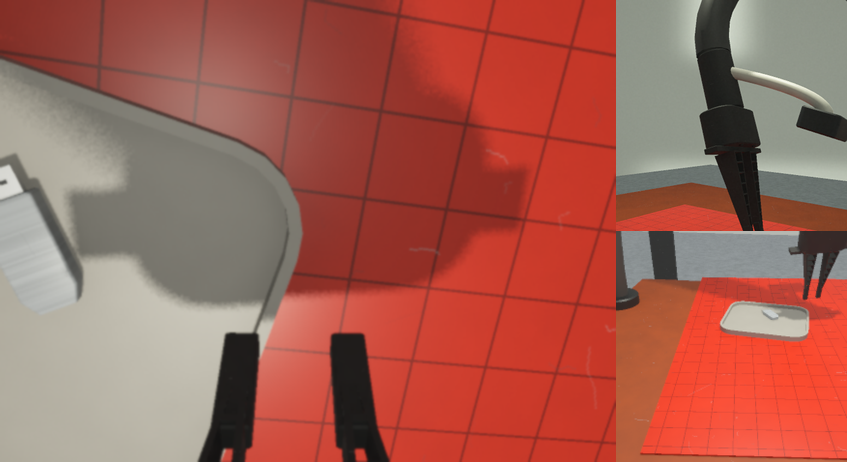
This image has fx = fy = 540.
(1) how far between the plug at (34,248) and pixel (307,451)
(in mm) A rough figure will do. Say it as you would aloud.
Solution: one hundred twenty-two millimetres
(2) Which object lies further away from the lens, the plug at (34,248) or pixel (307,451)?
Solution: pixel (307,451)
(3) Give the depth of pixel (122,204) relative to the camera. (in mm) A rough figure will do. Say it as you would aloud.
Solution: one hundred seventy millimetres
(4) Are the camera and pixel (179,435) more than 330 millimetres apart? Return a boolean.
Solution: false
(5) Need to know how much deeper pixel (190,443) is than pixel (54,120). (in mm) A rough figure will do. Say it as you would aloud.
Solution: thirty-five millimetres
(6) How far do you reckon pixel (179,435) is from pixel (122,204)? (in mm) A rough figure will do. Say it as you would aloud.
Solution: eighty-seven millimetres
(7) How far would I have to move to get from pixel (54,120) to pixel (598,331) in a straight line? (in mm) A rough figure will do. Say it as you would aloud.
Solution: two hundred three millimetres
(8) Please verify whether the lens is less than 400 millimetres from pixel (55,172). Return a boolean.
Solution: true
